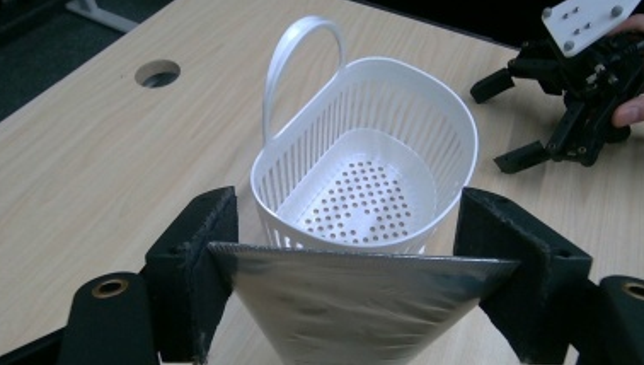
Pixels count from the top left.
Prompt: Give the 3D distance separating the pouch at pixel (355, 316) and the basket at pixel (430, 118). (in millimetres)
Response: 236 millimetres

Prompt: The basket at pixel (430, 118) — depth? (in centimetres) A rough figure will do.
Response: 29 centimetres

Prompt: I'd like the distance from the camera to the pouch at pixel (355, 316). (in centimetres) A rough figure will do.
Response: 8 centimetres

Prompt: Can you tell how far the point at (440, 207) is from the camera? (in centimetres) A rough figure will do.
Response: 27 centimetres

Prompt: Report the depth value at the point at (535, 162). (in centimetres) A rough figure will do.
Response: 33 centimetres

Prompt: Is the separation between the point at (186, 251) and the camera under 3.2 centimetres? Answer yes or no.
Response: no

